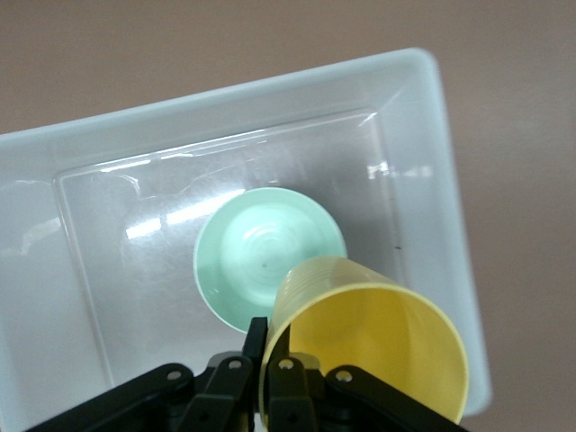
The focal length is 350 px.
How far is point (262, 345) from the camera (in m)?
0.137
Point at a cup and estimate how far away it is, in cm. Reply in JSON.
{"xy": [369, 334], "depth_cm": 20.4}
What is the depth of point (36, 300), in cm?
32.3
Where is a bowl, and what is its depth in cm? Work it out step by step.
Pixel: (262, 256)
Edge pixels: (201, 296), (317, 204)
Size in the image = sqrt((317 - 201)^2 + (296 - 204)^2) = 148 px
Physical size: about 12.5 cm
Distance from the camera = focal length * physical size / size in the image = 350 * 12.5 / 148 = 29.6 cm
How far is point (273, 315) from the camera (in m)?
0.161
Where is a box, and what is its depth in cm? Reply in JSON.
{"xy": [432, 180], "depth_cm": 23.9}
